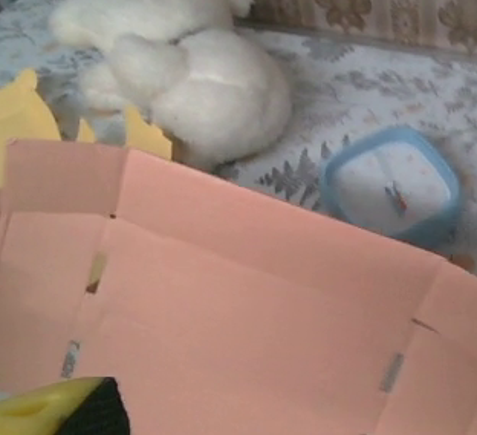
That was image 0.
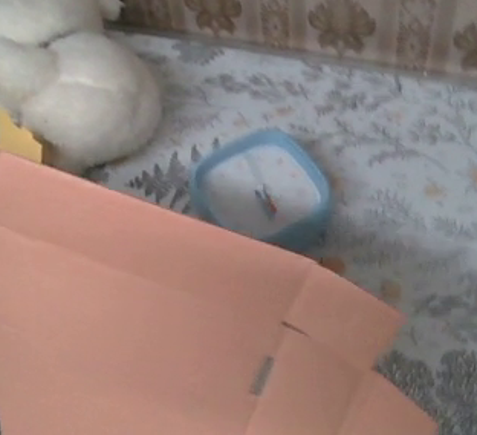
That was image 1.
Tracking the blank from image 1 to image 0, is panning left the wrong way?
Yes

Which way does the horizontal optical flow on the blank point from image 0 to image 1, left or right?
Left

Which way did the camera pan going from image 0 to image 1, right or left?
Right

